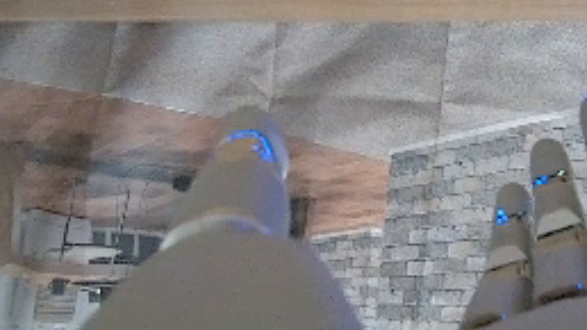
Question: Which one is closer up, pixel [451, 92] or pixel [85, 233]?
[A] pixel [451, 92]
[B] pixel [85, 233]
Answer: A

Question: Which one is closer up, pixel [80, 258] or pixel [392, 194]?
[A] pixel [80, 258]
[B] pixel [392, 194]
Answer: B

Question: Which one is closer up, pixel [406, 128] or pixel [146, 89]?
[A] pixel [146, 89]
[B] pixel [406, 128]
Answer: B

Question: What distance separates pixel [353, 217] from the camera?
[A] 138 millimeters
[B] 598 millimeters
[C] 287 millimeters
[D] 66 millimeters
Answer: B

